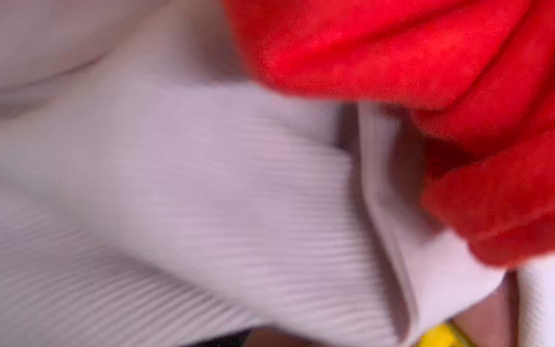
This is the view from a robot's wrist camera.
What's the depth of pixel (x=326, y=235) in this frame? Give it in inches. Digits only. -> 3.4
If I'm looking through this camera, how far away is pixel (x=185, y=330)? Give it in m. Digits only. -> 0.086
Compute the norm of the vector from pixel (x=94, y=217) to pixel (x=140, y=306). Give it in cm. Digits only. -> 1.8
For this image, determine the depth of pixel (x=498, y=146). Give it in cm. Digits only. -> 6.7
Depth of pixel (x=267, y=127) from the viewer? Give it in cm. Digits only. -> 8.9
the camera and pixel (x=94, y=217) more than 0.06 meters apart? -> yes
